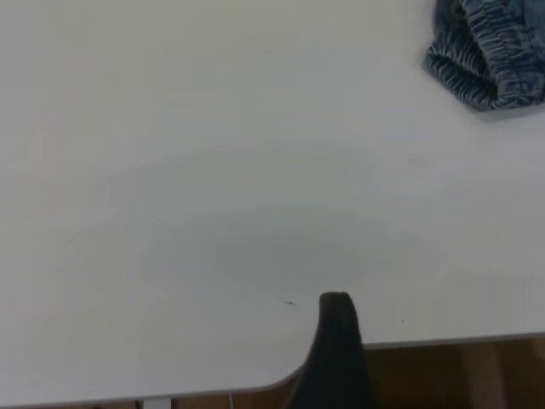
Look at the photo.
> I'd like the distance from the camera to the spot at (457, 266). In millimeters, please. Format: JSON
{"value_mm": 405}
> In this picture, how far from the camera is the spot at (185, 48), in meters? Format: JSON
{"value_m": 0.486}
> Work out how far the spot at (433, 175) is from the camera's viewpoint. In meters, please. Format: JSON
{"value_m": 0.439}
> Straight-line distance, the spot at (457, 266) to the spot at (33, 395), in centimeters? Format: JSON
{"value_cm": 33.7}
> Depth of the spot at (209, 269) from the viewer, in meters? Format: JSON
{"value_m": 0.422}
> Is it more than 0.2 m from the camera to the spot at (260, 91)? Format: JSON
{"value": true}
